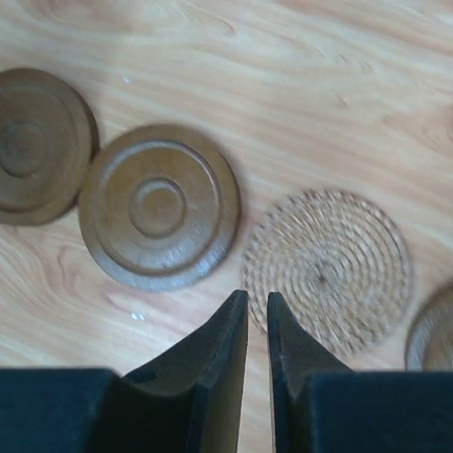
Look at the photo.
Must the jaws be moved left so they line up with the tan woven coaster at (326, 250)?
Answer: no
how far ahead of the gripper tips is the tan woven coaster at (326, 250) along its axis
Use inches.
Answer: 3.3 inches along the approach axis.
